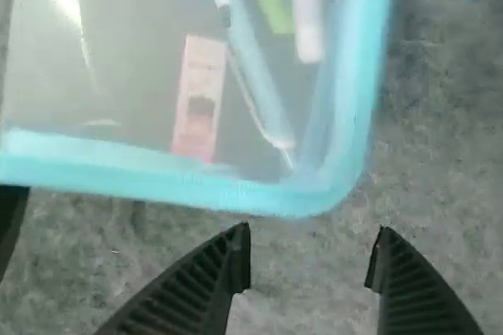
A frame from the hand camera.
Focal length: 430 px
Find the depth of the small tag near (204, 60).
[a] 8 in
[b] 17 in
a
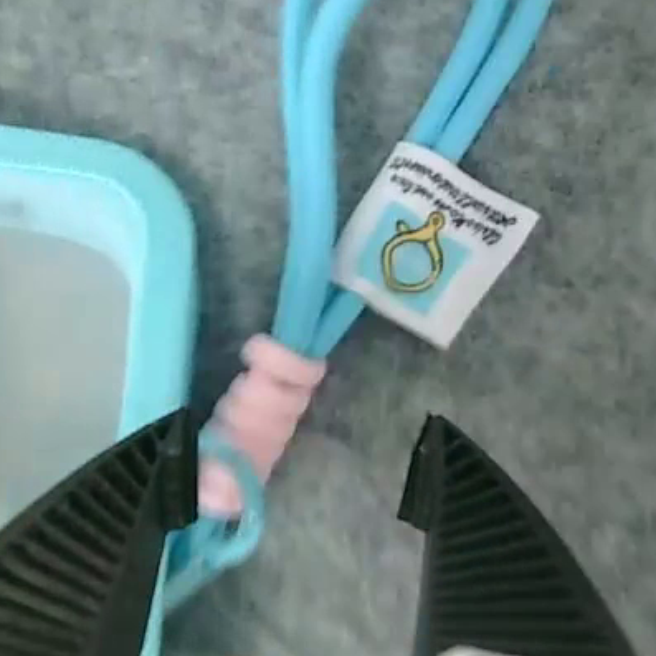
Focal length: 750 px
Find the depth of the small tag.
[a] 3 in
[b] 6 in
b
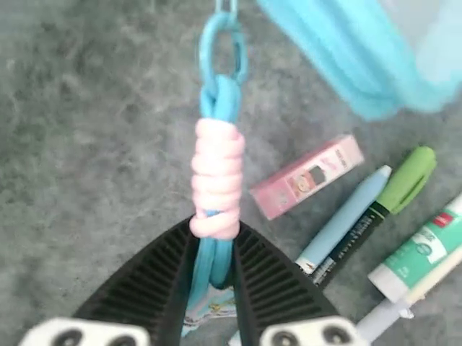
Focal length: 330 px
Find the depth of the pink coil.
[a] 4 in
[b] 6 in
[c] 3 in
a
